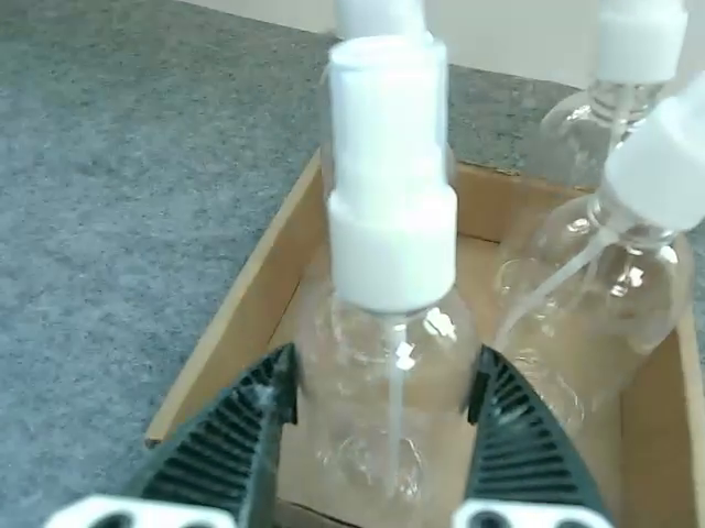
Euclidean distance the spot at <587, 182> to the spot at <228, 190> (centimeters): 18
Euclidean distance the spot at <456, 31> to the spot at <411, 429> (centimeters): 31
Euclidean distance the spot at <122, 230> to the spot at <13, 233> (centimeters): 5
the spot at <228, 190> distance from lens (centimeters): 27
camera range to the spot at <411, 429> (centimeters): 11
